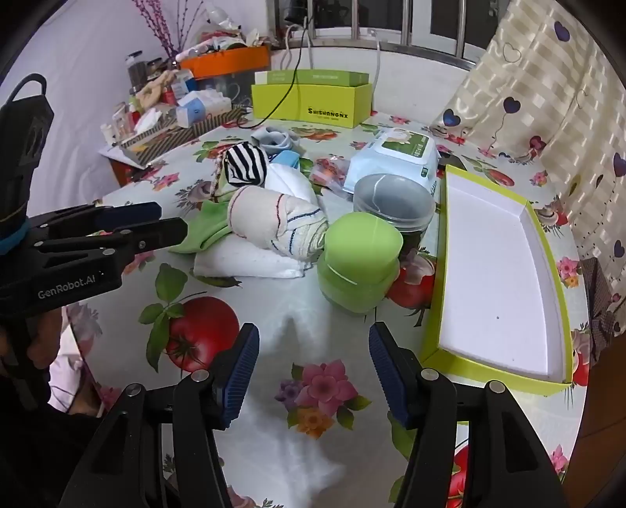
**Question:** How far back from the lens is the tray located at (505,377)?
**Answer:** 10.9 cm

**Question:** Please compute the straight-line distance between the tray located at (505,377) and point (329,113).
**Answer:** 52.1 cm

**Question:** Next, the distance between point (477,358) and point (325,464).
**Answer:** 13.4 cm

